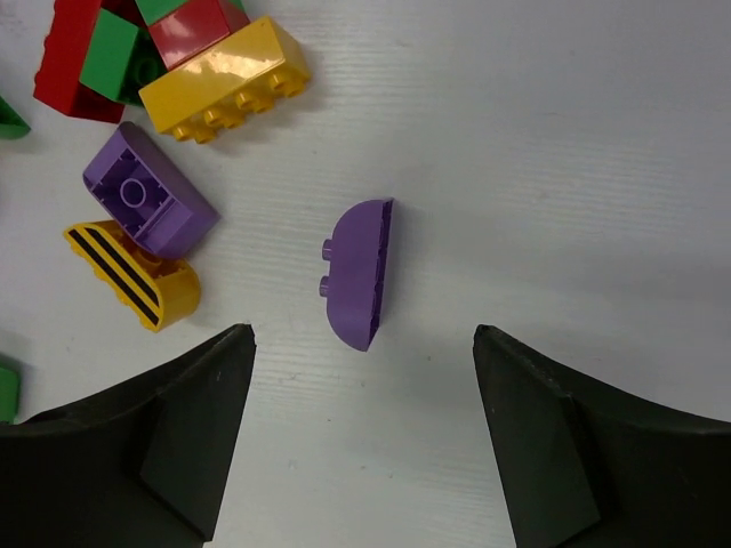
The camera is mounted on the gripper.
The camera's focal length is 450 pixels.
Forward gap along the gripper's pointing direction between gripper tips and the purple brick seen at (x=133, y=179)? 8.1 cm
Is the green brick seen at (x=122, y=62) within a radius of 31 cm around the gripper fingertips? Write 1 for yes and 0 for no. 1
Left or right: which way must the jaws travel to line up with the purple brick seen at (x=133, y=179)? left
